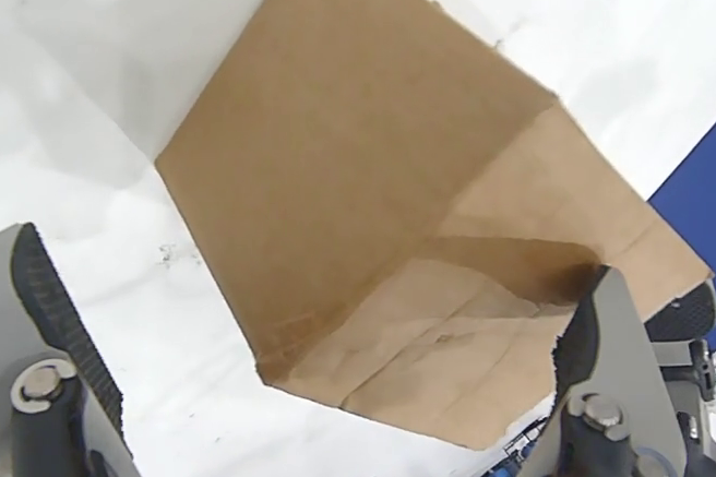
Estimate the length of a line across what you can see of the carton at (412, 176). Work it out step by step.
True size ≈ 7.8 cm
Edge pixels: (240, 329), (526, 75)
Size in the image = √((526 - 240)² + (329 - 75)²) = 383 px
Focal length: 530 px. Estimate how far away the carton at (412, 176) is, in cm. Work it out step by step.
Distance = focal length × true size / size in the image = 530 × 7.8 / 383 = 10.8 cm
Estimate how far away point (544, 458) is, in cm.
8.3
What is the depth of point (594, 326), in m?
0.100
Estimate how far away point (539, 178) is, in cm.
9.6
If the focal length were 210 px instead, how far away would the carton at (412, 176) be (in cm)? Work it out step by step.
Distance = focal length × true size / size in the image = 210 × 7.8 / 383 = 4.3 cm
